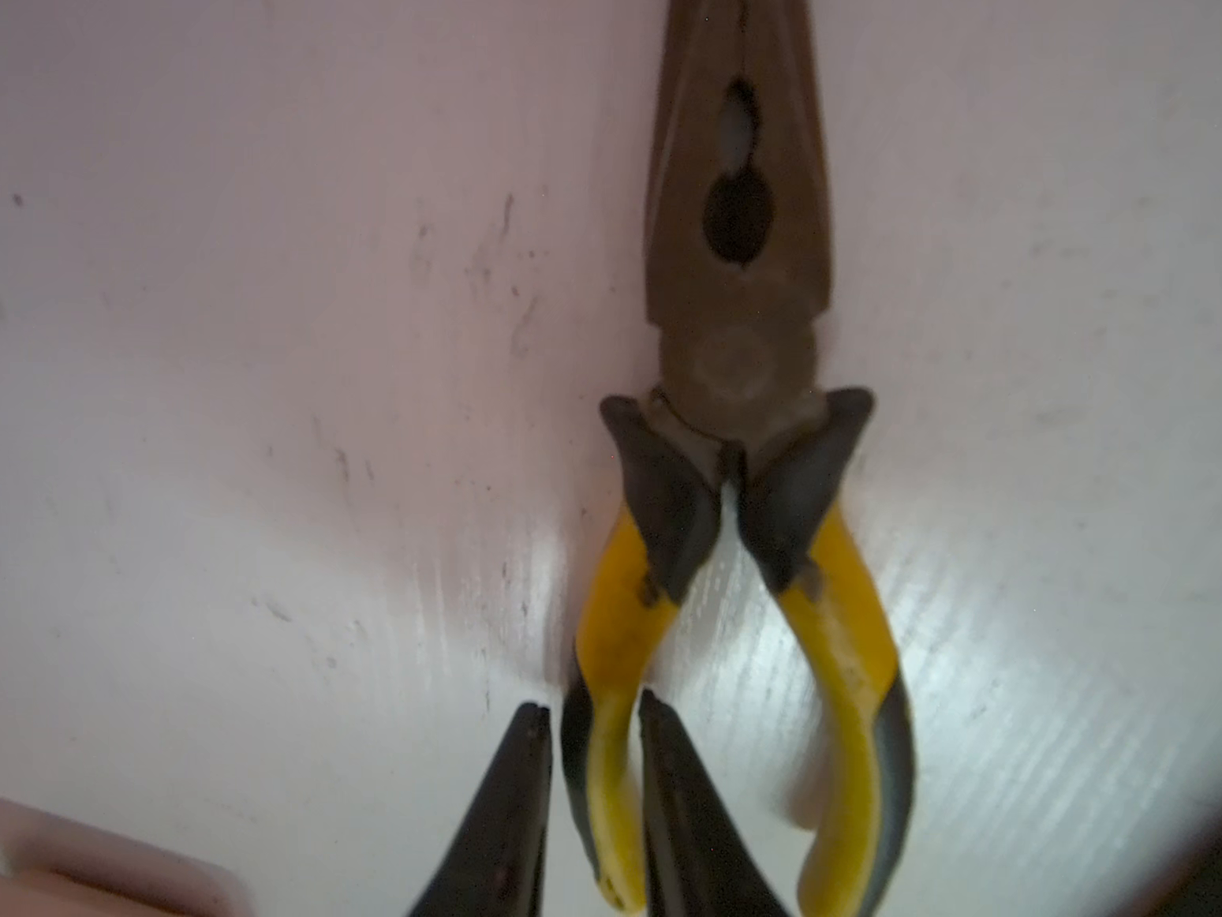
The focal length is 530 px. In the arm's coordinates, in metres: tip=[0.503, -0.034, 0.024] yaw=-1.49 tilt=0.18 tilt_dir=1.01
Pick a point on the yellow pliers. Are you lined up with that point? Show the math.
Yellow pliers: pixel (707, 263)
Spot straight below the gripper: (590, 736)
Offset right in the picture ≈ 0.014 m
Offset up in the picture ≈ 0.077 m
Picture right, in the arm's axes = (cos(yaw), sin(yaw)) = (cos(-1.49), sin(-1.49)) = (0.081, -0.997)
Picture up, in the arm's axes = (-sin(yaw), cos(yaw)) = (0.997, 0.081)
Move = offset right × picture right + offset up × picture up = 0.014 × (0.081, -0.997) + 0.077 × (0.997, 0.081) = (0.078, -0.008) m
Goal = tip + move = (0.503, -0.034) + (0.078, -0.008) = (0.581, -0.042) m
Distance to move = √(0.078² + (-0.008)²) = 0.078 m
Lined up (within 0.02 m)? 0.078 ≥ 0.02, so no
